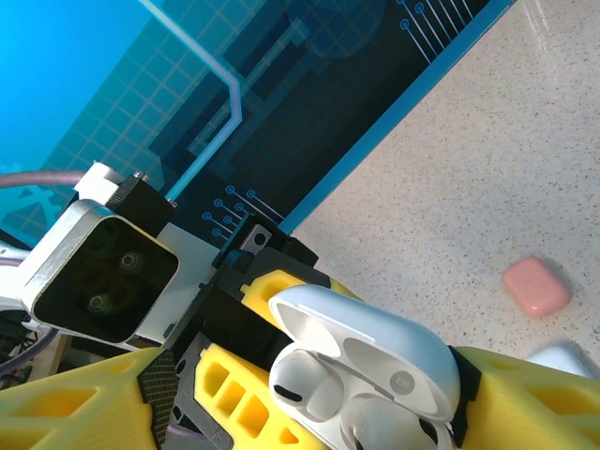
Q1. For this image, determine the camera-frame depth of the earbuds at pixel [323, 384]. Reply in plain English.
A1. Close to 97 mm.

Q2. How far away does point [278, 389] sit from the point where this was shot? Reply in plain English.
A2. 100 mm, roughly.

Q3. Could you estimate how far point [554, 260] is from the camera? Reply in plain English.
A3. It's roughly 372 mm from the lens.

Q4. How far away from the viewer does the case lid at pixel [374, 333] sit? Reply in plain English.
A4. Depth: 82 mm.

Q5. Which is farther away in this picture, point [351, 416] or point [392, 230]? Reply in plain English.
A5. That would be point [392, 230].

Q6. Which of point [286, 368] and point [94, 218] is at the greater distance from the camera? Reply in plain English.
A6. Looks like point [94, 218].

